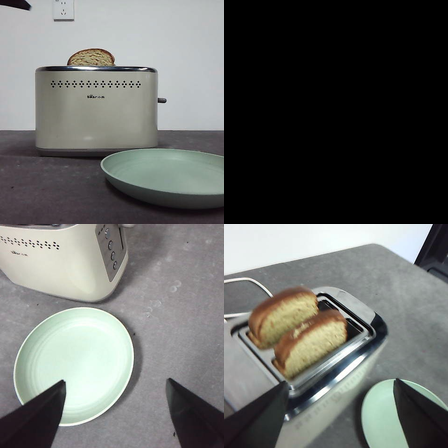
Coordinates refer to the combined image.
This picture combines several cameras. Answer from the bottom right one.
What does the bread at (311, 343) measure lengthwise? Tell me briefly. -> close to 4.0 in
